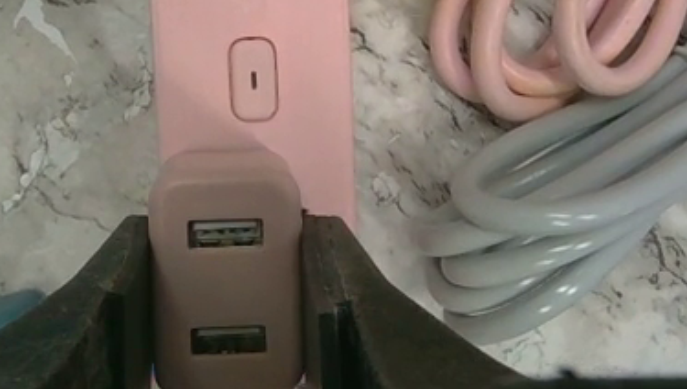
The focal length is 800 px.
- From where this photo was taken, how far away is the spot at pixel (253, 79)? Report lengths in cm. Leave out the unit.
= 17.2
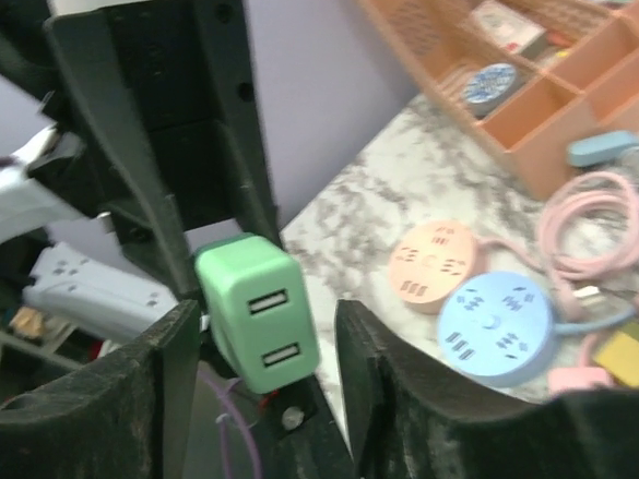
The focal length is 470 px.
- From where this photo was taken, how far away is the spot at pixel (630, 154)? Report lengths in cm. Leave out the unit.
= 47.1
